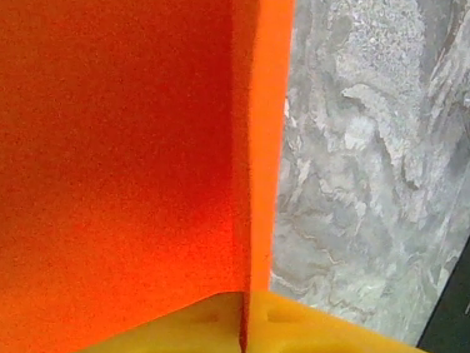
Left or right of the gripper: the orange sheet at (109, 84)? The answer is left.
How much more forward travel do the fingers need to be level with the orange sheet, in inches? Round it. 1 in along the approach axis.
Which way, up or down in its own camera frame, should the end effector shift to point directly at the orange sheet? That's a move up.
